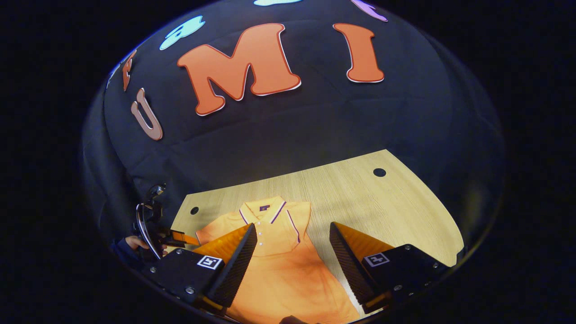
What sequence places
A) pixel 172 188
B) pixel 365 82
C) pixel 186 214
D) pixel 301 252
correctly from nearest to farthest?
pixel 301 252
pixel 365 82
pixel 186 214
pixel 172 188

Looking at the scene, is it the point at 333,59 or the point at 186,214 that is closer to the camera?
the point at 333,59

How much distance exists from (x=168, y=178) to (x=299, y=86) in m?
0.829

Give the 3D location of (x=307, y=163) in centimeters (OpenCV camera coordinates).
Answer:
(7.6, -1.0, 59.7)

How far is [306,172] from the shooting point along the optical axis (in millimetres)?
603

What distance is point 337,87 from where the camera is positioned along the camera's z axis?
38.7cm

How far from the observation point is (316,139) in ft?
1.717

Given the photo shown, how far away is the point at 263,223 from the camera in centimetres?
40.3

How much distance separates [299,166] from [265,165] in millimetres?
142

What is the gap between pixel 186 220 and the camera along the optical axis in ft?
1.514

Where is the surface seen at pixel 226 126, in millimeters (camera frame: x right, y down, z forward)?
(-227, -162, 469)

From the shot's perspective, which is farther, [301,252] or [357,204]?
[357,204]

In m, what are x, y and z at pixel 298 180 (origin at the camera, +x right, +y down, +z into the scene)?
(0.039, 0.066, 0.572)

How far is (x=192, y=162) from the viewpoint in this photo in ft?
1.840

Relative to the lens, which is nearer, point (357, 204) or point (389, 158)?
point (357, 204)

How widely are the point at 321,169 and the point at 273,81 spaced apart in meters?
0.423

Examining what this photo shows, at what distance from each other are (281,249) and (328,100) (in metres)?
0.518

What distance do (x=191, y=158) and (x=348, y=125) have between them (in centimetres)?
67.6

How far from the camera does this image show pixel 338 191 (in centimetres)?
45.7

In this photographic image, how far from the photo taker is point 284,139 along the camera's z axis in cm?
52.2

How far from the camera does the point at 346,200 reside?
41.4 centimetres

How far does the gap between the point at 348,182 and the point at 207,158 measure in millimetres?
584

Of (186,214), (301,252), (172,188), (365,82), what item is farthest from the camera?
(172,188)
